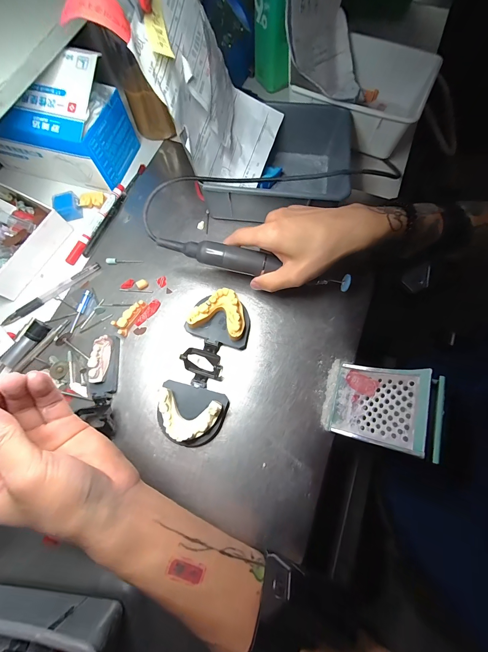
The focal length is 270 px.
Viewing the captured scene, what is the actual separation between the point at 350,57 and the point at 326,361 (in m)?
0.45

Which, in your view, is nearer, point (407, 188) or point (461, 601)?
point (461, 601)

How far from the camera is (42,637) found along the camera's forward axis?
184 mm

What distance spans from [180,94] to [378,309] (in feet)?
1.16

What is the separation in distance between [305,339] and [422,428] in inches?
5.42

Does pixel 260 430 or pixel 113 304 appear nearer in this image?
pixel 260 430

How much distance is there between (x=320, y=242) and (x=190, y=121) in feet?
0.62

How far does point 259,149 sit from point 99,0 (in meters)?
0.21

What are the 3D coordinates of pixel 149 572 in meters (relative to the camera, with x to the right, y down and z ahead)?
(-0.062, 0.161, 0.176)

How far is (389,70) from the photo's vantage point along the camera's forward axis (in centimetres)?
40.0

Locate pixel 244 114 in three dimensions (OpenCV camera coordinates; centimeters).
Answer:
(0.1, -27.9, 35.4)

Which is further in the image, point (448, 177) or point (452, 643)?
point (448, 177)

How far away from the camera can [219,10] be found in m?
0.40

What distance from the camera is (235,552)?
208 millimetres

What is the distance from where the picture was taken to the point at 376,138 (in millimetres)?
368

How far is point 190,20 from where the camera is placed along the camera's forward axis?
0.26 m

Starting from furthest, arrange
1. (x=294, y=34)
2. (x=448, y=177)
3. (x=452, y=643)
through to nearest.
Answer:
(x=448, y=177), (x=294, y=34), (x=452, y=643)

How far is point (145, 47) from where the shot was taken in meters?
0.22

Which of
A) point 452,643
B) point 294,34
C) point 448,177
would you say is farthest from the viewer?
point 448,177

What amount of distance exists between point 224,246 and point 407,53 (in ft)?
1.31

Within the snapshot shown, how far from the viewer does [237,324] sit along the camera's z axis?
288mm

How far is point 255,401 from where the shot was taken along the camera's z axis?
0.29 metres

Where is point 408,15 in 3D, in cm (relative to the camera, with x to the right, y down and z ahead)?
(31.8, -60.1, 51.9)
